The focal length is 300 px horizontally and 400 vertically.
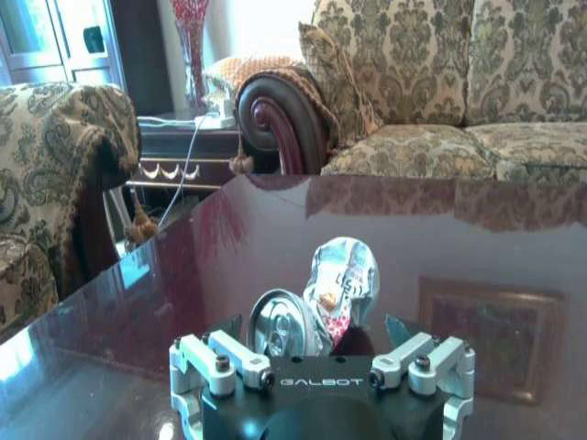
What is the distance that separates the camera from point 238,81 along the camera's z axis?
1402 millimetres

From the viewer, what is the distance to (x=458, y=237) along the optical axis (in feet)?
1.216

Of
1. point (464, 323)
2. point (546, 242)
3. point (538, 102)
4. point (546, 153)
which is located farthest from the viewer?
point (538, 102)

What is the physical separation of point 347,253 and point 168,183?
1.305 meters

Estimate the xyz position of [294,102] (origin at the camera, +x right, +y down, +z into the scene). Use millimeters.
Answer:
(-6, -312, 1011)

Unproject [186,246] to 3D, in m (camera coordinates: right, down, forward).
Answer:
(-0.150, 0.022, 0.406)

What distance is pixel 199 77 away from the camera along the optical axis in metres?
1.866

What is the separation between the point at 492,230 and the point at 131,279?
1.466 feet

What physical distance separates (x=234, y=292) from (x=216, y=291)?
0.021 meters

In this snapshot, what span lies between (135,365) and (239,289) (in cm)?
10.9

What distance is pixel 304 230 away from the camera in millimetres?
423

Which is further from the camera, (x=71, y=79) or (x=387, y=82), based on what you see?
(x=71, y=79)

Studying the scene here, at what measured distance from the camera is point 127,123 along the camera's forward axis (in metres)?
0.814

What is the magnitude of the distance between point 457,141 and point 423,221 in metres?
0.736

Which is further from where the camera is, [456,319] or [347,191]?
[347,191]

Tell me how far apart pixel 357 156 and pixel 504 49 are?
2.695ft

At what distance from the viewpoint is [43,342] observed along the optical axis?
271 millimetres

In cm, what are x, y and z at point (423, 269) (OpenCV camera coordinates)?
(13.6, 3.6, 32.1)

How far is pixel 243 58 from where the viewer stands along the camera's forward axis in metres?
1.525

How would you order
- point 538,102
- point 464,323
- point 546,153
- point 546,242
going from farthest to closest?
point 538,102 > point 546,153 > point 546,242 > point 464,323

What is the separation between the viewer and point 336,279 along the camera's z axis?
22.3cm

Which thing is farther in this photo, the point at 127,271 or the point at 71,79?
the point at 71,79

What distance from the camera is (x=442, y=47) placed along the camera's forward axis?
1.324 metres
